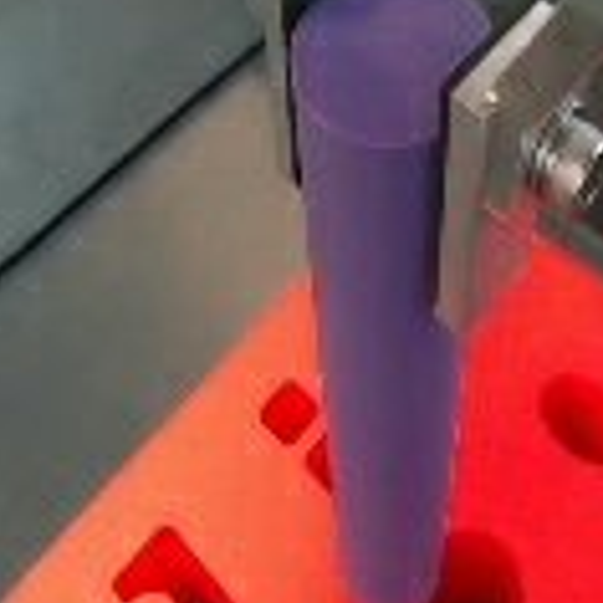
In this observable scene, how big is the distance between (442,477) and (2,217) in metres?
0.32

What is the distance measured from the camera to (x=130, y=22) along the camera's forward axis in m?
0.47

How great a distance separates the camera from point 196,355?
15.11 inches

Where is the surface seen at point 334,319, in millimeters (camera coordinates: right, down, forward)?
(6, 3, 143)

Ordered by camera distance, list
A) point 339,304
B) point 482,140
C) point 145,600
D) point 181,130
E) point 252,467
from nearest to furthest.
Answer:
point 482,140 → point 339,304 → point 145,600 → point 252,467 → point 181,130

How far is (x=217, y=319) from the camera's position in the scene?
0.39m

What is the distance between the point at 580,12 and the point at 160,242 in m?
0.33

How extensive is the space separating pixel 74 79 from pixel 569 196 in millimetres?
388

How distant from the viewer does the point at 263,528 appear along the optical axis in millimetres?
280

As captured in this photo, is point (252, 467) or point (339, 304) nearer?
point (339, 304)

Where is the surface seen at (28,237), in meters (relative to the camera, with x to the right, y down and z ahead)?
(-0.144, -0.025, 0.432)

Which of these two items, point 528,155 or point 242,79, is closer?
point 528,155

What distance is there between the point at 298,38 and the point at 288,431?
204mm

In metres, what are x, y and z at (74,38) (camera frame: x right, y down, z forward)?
(-0.124, -0.108, 0.453)

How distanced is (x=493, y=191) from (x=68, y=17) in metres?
0.39

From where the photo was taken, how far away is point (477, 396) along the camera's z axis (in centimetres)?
29.7

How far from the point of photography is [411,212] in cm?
12.2

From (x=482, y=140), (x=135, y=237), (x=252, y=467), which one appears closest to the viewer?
(x=482, y=140)

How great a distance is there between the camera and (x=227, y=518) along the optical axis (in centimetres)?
28.4

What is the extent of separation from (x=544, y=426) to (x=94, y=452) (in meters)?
0.20

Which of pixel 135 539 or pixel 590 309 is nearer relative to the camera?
pixel 135 539

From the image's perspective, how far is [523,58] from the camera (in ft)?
0.36

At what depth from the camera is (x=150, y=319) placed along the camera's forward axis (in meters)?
0.40
